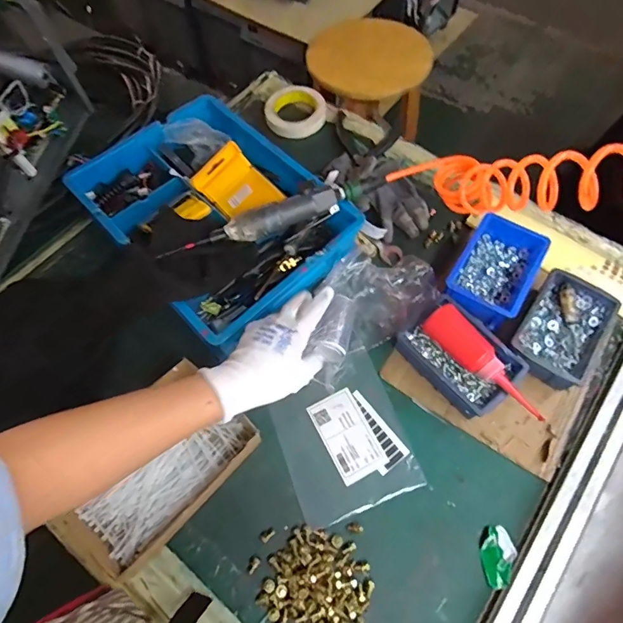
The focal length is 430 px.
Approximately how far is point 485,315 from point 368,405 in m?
0.206

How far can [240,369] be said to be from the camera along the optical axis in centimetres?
43.0

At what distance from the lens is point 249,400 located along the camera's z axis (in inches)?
16.54

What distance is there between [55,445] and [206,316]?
0.981 ft

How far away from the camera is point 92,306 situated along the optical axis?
1.864ft

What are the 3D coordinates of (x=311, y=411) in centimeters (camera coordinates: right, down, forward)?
(0.0, 12.9, 55.2)

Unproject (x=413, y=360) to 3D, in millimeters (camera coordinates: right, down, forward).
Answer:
(133, 64, 552)

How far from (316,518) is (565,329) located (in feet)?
1.318

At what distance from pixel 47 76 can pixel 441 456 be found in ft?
2.688

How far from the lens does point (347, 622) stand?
1.469 ft

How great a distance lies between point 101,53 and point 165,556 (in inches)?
36.55

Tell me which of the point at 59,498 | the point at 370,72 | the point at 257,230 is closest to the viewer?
the point at 59,498

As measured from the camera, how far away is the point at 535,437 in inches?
20.92

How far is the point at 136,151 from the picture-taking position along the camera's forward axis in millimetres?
687

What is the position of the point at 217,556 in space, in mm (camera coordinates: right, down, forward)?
(-107, 279, 486)

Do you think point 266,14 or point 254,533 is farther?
point 266,14

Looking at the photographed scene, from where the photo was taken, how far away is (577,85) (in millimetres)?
1916

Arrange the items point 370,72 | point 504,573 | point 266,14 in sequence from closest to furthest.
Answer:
point 504,573 → point 370,72 → point 266,14

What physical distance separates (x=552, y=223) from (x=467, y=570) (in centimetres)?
52.1

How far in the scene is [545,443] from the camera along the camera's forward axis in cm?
52.6

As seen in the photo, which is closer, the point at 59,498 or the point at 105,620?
the point at 59,498

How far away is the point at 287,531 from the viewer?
0.491 metres

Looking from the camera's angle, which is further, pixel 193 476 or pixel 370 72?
pixel 370 72
